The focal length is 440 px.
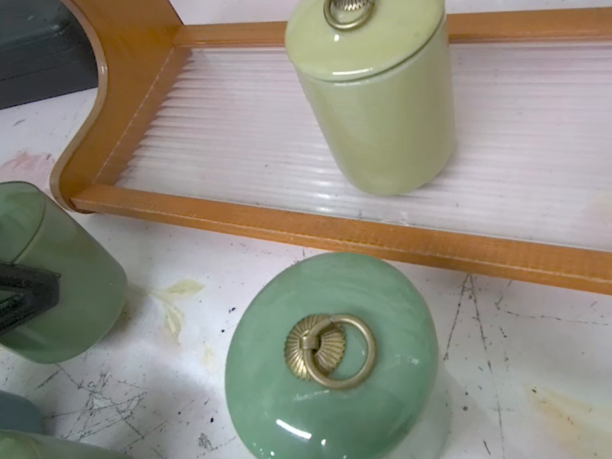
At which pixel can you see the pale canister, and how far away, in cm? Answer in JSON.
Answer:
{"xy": [375, 84], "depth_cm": 20.1}

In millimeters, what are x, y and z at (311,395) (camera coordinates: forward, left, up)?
(138, -2, -50)

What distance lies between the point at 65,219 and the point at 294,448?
0.643 feet

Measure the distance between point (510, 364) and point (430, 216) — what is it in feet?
0.310

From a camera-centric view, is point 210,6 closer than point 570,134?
No

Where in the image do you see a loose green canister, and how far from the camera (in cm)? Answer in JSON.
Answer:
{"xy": [333, 373], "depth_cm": 13.8}

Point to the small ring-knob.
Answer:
(348, 4)

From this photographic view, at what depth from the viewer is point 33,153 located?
46.6 cm

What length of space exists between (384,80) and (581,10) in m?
0.182

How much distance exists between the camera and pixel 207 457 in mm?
240

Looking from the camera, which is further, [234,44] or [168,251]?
[234,44]

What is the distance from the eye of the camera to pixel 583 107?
10.19 inches

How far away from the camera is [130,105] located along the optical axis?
401 mm

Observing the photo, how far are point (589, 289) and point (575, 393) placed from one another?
47mm

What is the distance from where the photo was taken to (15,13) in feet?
1.552

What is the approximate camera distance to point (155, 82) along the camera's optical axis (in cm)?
41.9

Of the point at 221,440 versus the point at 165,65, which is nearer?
the point at 221,440

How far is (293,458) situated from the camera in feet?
0.444

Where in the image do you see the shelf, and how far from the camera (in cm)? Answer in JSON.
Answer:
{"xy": [494, 257], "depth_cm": 21.1}

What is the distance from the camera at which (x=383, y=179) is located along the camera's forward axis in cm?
25.3

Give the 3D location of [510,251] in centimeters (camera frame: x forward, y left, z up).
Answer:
(21.0, -10.5, -1.0)
